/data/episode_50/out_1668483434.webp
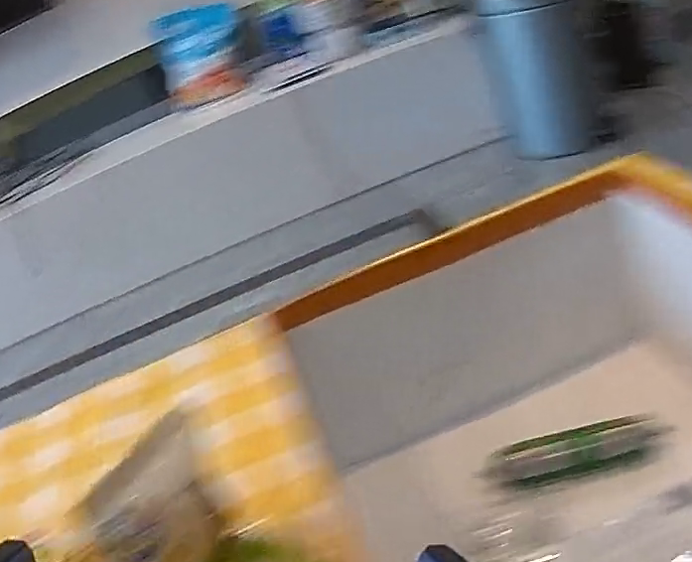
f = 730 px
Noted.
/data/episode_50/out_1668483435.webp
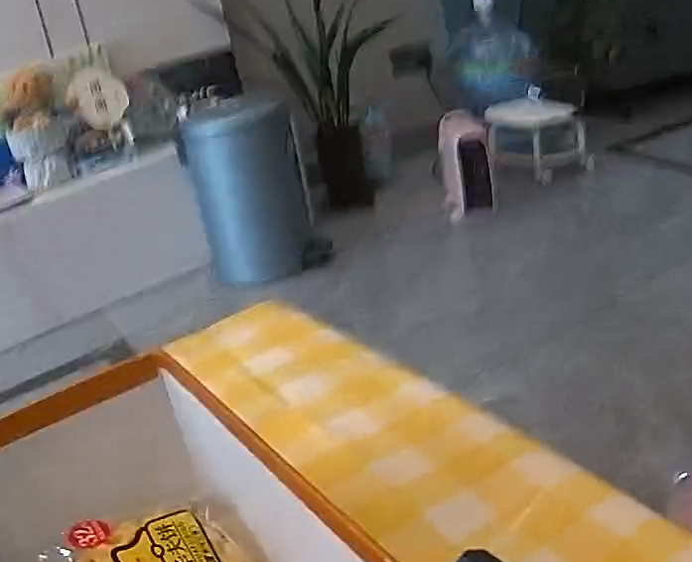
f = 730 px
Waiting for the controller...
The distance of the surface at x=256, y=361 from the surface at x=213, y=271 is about 1257 mm.
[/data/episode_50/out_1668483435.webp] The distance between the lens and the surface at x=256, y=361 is 554 mm.
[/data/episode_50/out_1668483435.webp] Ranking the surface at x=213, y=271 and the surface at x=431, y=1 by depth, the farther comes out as the surface at x=431, y=1.
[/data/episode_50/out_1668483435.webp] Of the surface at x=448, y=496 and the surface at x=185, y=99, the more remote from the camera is the surface at x=185, y=99.
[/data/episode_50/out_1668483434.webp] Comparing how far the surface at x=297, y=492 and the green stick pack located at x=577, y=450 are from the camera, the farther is the surface at x=297, y=492.
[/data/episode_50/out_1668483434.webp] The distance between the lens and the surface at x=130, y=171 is 1618 mm.
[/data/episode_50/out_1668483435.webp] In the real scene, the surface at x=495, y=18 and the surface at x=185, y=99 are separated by 1016 mm, point to point.
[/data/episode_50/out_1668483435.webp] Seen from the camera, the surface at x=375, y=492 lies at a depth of 400 mm.
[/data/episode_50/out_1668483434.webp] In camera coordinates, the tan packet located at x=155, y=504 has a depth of 304 mm.
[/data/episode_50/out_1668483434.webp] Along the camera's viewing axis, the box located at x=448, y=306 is 390 mm out.
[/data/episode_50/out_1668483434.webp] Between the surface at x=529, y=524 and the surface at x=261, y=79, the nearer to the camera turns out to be the surface at x=529, y=524.
